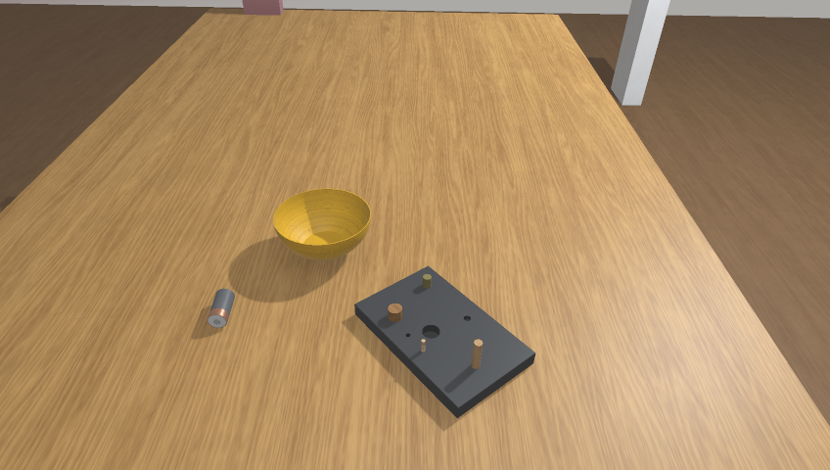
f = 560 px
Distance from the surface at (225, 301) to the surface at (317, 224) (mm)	210 millimeters
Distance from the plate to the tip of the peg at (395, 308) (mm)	16 millimeters
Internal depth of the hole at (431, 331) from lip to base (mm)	12 millimeters
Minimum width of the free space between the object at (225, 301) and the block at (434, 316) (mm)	168 millimeters
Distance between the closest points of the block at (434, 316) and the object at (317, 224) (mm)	82 millimeters
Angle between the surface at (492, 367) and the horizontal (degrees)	0 deg
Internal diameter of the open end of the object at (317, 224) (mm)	143 millimeters
